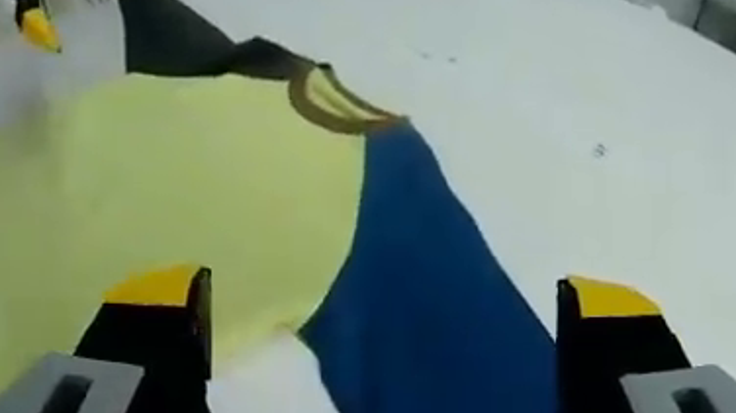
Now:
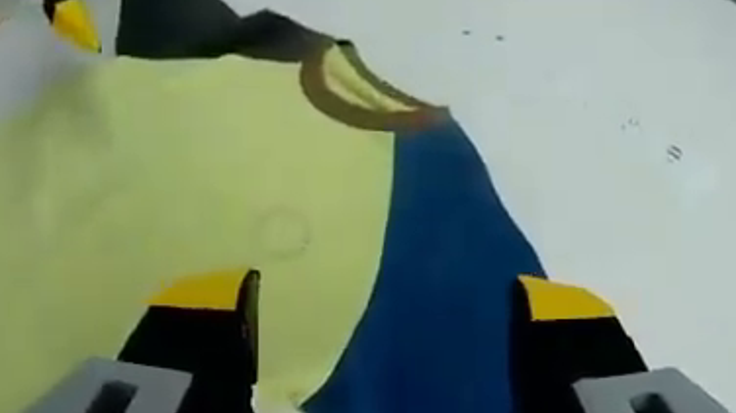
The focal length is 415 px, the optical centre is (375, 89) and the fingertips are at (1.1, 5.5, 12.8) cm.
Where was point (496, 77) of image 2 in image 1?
[455, 95]
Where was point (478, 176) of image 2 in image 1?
[433, 172]
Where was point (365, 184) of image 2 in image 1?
[340, 178]
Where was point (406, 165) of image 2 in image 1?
[374, 162]
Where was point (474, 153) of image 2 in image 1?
[430, 153]
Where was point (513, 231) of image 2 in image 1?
[465, 217]
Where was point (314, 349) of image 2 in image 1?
[304, 291]
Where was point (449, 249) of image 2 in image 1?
[409, 225]
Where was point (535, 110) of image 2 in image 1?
[483, 121]
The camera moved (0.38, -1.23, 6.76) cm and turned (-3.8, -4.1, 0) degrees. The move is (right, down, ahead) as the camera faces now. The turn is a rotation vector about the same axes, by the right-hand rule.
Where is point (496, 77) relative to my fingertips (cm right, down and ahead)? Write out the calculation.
Same point in image 1: (455, 95)
Lens distortion: too large to triangulate
Depth by eye ≈ 34.1 cm
Right of the camera ≈ 10.3 cm
Down from the camera ≈ -1.0 cm
Offset = (right, down, depth) - fingertips = (10.3, -1.0, 34.1) - (1.1, 5.5, 12.8) = (9.2, -6.5, 21.3) cm
Between the fingers? no
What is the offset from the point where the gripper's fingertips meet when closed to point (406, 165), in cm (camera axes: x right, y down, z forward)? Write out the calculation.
Same point in image 1: (374, 162)
Lens distortion: small
With the camera's turn undone = (374, 162) rotated by (3.8, 4.1, 0) degrees = (404, 134)
Shift in y = 134 - 165 = -31 px
Pixels from centre = 134 - 89 = 45 px
Depth = (focal length · move down - pixels from centre · move ahead) / shift = (415 · (-1.23) - 45 · 6.76) / (-31) = (-510.45 - 304.2) / (-31) = -814.65 / (-31) = 26.3 cm
Right of the camera = (x - centre x) · depth / focal length = (406 - 375) · 26.3 / 415 = 2.0 cm
Down from the camera = (y - centre y) · depth / focal length = (165 - 89) · 26.3 / 415 = 4.8 cm
Offset = (right, down, depth) - fingertips = (2.0, 4.8, 26.3) - (1.1, 5.5, 12.8) = (0.9, -0.7, 13.5) cm
Between the fingers? no
